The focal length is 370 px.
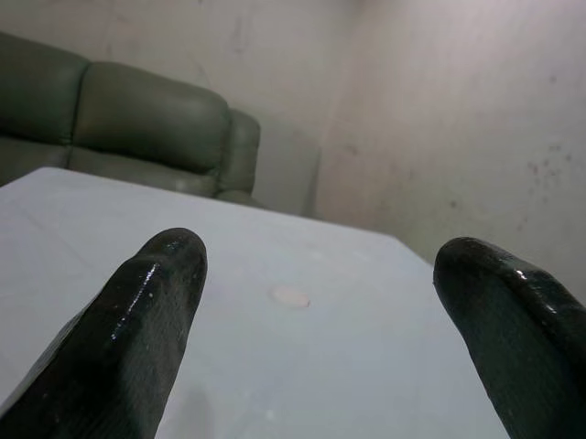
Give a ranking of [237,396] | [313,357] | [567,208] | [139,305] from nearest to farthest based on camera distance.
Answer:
1. [139,305]
2. [237,396]
3. [313,357]
4. [567,208]

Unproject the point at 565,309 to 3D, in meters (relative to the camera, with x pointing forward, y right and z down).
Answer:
(0.065, 0.046, 0.016)

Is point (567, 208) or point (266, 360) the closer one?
point (266, 360)

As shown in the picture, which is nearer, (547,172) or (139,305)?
(139,305)

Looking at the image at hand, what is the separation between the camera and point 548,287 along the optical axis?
0.229 ft

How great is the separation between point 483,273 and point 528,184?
2.943 feet

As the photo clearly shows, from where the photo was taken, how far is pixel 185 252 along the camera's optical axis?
0.090 m

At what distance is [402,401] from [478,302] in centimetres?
29.3

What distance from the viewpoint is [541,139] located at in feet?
2.727

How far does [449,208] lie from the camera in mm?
1010

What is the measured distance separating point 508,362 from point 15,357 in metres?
0.307

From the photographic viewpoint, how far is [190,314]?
91 mm

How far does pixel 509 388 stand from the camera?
7.3cm

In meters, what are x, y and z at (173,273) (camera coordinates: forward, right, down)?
(0.077, -0.026, 0.012)

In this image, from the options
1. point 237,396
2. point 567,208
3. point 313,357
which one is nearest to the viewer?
point 237,396

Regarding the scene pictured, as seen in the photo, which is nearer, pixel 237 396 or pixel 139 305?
pixel 139 305

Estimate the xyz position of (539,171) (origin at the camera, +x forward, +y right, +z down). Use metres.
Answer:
(0.824, 0.532, -0.099)

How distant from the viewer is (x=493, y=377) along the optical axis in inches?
3.07

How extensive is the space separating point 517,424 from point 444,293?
0.110 feet

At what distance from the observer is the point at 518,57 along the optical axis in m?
0.914

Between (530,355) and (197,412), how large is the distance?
245 millimetres

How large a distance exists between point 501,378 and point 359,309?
424 mm

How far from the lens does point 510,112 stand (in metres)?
0.903
